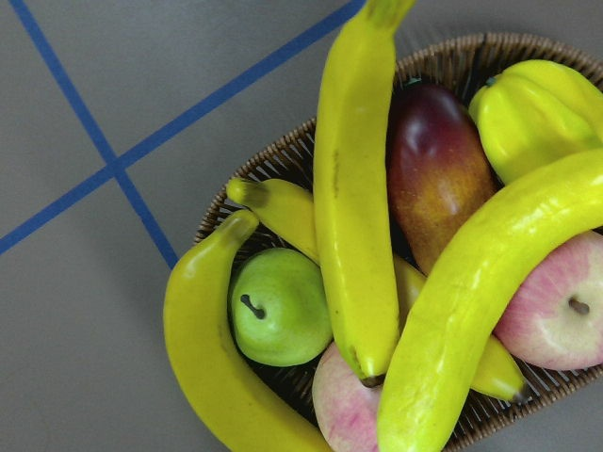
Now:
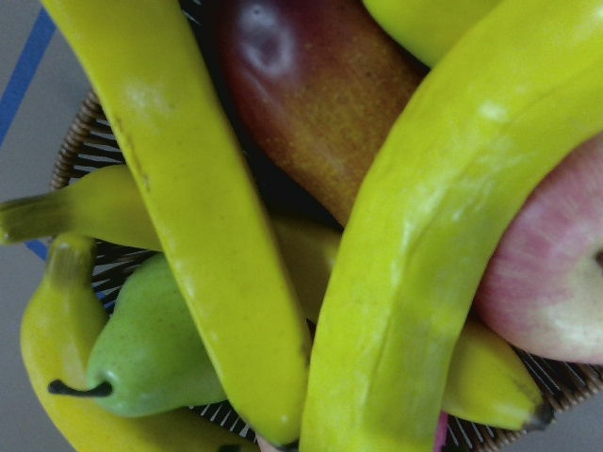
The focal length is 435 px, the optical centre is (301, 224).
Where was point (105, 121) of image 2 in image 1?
[285, 152]
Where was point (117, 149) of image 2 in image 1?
[278, 170]
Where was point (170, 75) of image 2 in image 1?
[371, 140]
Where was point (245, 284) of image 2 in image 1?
[375, 268]
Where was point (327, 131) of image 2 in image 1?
[444, 195]
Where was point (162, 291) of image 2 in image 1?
[293, 267]
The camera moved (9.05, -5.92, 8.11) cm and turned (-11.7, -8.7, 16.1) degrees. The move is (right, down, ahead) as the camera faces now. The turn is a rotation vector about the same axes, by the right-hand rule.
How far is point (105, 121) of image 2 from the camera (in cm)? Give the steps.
Same point in image 1: (285, 152)
Lens distortion: small
Corrected for the turn = (285, 152) rotated by (11.7, 8.7, -16.1) degrees = (318, 55)
Parallax in x = 318 − 105 = 213 px
Pixels from centre = 318 − 301 = 17 px
Depth = (focal length × move right − pixels from centre × move ahead) ÷ parallax = (435 × 9.05 − 17 × 8.11) ÷ 213 = (3936.75 − 137.87) ÷ 213 = 3798.88 ÷ 213 = 17.8 cm
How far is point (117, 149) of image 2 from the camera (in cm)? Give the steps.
Same point in image 1: (278, 170)
Lens distortion: small
Corrected for the turn = (278, 170) rotated by (11.7, 8.7, -16.1) degrees = (316, 77)
Parallax in x = 316 − 117 = 199 px
Pixels from centre = 316 − 301 = 15 px
Depth = (focal length × move right − pixels from centre × move ahead) ÷ parallax = (435 × 9.05 − 15 × 8.11) ÷ 199 = (3936.75 − 121.65) ÷ 199 = 3815.1 ÷ 199 = 19.2 cm
